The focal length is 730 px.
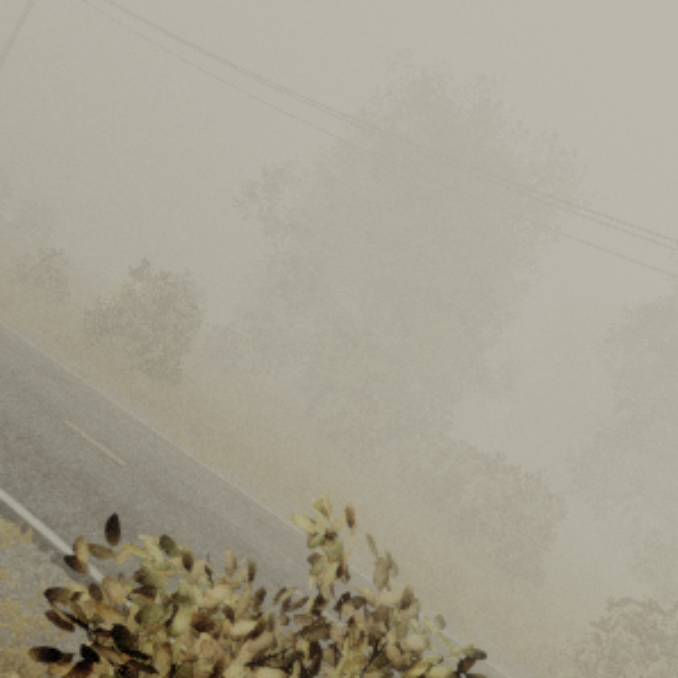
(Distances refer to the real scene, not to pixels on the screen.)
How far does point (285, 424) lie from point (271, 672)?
81.9 ft

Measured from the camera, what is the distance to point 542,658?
1664 centimetres

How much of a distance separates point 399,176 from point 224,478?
15274 mm

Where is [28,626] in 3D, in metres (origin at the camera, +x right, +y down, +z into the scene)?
(-3.52, 3.28, 7.82)

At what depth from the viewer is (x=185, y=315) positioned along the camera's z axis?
77.5ft

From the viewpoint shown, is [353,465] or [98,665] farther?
[353,465]

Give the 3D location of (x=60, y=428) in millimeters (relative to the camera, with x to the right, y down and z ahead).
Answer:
(-5496, 1812, 13901)

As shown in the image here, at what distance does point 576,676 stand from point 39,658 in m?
14.3

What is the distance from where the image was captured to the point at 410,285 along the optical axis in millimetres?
30278

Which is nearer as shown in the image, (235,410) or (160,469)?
(160,469)

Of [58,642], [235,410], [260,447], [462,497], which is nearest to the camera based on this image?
[58,642]

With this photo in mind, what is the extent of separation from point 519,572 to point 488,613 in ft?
19.8

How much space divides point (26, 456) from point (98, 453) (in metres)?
1.95

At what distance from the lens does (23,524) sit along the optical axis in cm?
981

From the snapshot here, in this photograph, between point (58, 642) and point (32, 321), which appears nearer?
point (58, 642)

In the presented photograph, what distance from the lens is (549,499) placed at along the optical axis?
2311 centimetres

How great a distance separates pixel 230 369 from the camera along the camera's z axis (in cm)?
3481

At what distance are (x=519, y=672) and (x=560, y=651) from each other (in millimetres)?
1621

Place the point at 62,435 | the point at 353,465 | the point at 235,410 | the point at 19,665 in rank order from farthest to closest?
the point at 353,465, the point at 235,410, the point at 62,435, the point at 19,665
